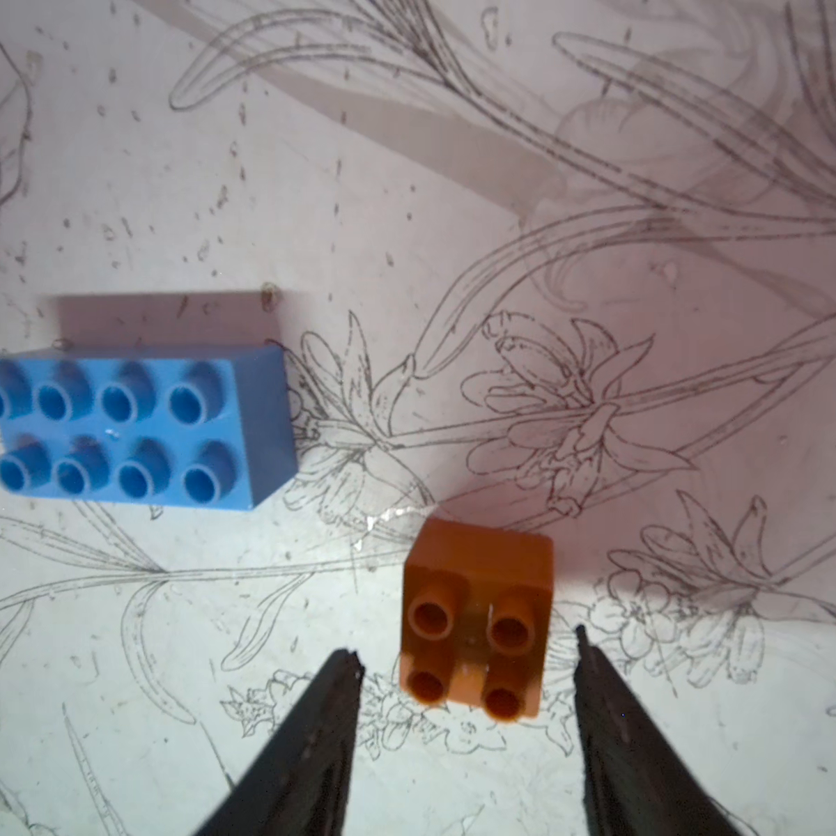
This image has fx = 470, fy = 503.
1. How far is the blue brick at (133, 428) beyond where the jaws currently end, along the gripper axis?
26 mm
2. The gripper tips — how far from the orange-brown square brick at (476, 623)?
10 mm
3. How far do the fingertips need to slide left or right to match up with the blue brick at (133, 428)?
73 mm to the left
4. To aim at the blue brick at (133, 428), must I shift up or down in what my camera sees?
up
